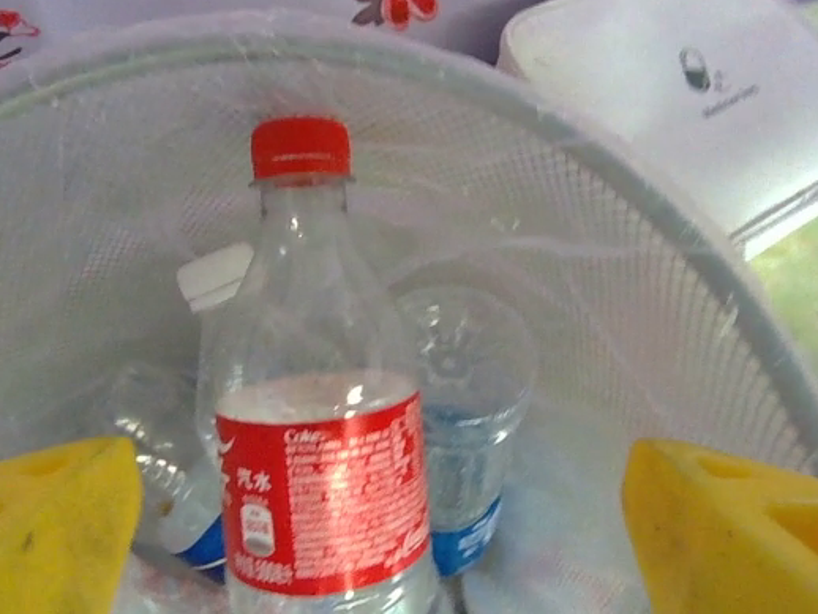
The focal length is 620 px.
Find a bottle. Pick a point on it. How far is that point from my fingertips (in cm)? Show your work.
Where the fingertips would meet: pixel (379, 428), depth ≈ 9.5 cm
Bottle: pixel (318, 409), depth ≈ 15.8 cm
Forward = object depth − fingertip depth = 15.8 − 9.5 = 6.3 cm
Right of the fingertips ≈ -1.5 cm
Down from the fingertips ≈ 1.5 cm
Total distance = √(forward² + right² + down²) = √(6.3² + (-1.5)² + 1.5²) = 6.6 cm
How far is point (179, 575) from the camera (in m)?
0.25
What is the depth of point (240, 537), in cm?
16.2
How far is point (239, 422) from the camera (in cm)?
16.2
